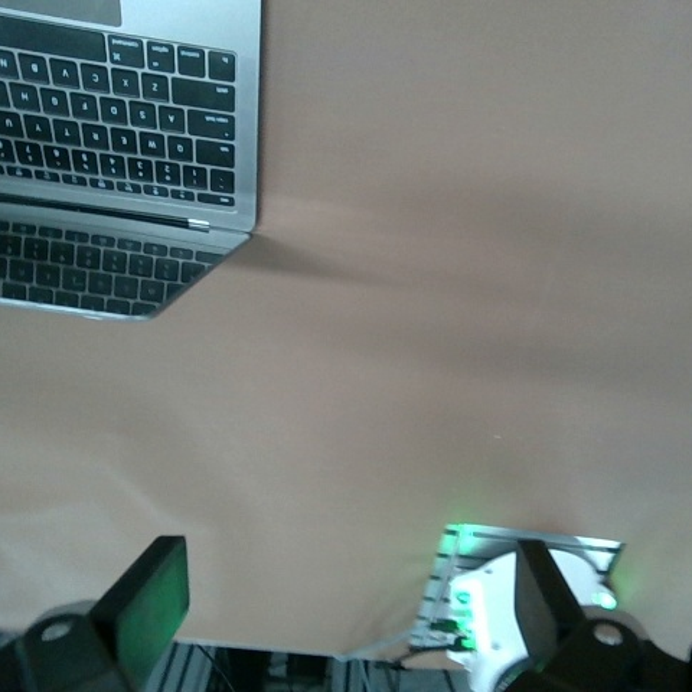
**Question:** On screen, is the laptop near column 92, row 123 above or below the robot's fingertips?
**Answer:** above

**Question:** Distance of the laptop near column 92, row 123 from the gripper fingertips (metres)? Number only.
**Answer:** 0.354

